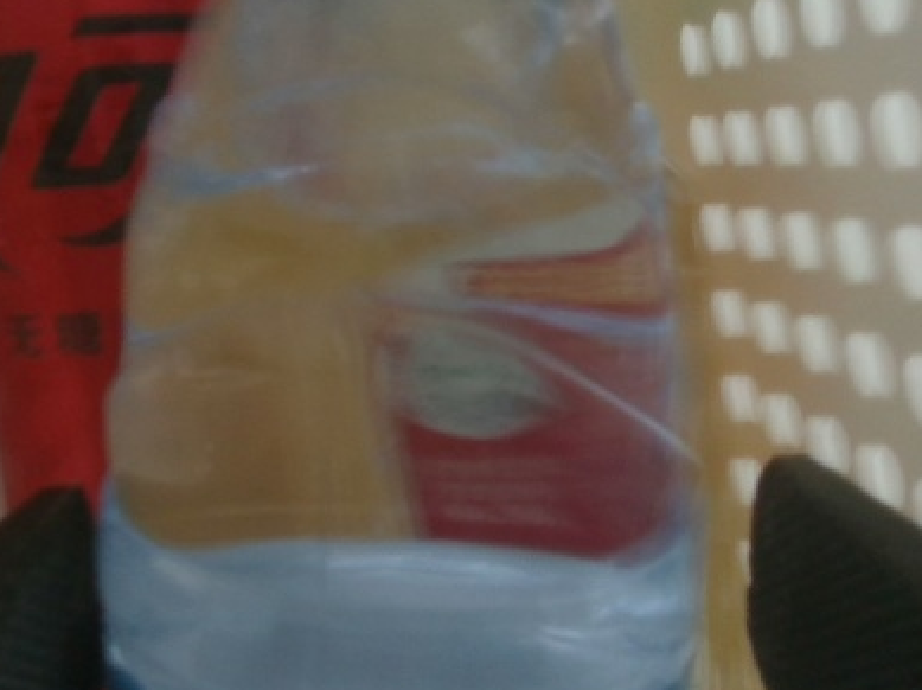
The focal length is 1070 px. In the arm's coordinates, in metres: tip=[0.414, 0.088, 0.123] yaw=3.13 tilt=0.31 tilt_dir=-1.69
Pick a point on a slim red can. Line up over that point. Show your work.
Slim red can: pixel (81, 115)
Spot straight below the gripper: (436, 555)
Gap right in the image: about -0.047 m
Gap up in the image: about 0.053 m
Image right, in the arm's axes = (cos(yaw), sin(yaw)) = (cos(3.13), sin(3.13)) = (-1.000, 0.012)
Image up, in the arm's axes = (-sin(yaw), cos(yaw)) = (-0.012, -1.000)
Move = gap right * image right + gap up * image up = -0.047 * (-1.000, 0.012) + 0.053 * (-0.012, -1.000) = (0.046, -0.054) m
Goal = tip + move = (0.414, 0.088) + (0.046, -0.054) = (0.460, 0.034) m
Length of the move = sqrt(0.046^2 + (-0.054)^2) = 0.071 m
Lined up before moving (within 0.02 m)? 0.071 >= 0.02, so no
